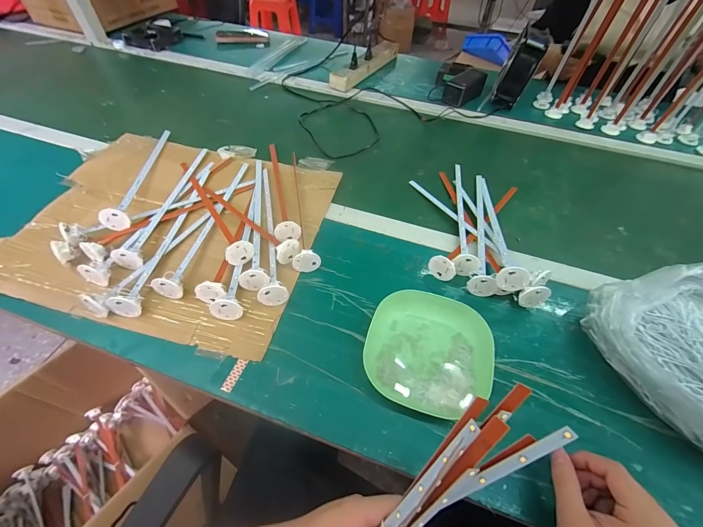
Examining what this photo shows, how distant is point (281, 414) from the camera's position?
0.343 metres

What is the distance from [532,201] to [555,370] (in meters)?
0.333

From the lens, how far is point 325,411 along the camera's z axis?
1.137ft

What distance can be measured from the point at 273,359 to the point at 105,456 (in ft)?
3.125

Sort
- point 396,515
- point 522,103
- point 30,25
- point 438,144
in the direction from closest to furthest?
1. point 396,515
2. point 438,144
3. point 522,103
4. point 30,25

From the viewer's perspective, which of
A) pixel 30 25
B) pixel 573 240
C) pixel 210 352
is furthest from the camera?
pixel 30 25

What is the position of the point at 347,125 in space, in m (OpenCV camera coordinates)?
(-0.010, -0.315, 0.721)

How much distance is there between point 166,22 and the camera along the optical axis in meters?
1.047

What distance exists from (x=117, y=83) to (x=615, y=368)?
4.129 feet

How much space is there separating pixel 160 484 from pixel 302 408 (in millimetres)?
268

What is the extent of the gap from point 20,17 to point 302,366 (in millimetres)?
1654

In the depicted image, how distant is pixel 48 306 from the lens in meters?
0.410

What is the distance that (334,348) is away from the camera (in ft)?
1.289

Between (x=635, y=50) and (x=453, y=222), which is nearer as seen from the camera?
(x=453, y=222)

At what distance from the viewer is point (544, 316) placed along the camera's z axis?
427 millimetres

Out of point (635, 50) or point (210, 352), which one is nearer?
point (210, 352)

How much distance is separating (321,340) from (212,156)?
0.441 meters

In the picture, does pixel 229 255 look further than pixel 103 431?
No

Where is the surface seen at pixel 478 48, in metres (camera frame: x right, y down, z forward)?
(0.911, -1.547, 2.276)

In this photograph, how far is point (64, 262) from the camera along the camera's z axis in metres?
0.434

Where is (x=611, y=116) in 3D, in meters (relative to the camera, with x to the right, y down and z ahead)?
(0.668, -0.378, 0.812)

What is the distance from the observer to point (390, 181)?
0.603m

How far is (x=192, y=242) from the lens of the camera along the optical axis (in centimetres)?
47.0
